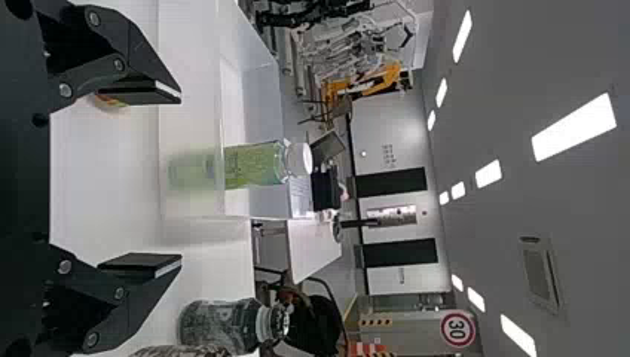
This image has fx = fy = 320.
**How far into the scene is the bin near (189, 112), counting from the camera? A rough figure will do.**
About 40 cm.

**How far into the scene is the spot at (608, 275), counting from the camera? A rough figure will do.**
About 239 cm.

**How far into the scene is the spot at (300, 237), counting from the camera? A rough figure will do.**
About 138 cm.

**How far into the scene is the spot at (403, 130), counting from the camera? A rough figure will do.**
About 718 cm.

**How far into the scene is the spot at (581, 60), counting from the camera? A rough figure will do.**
About 248 cm.

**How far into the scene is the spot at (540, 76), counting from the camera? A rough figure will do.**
About 308 cm.

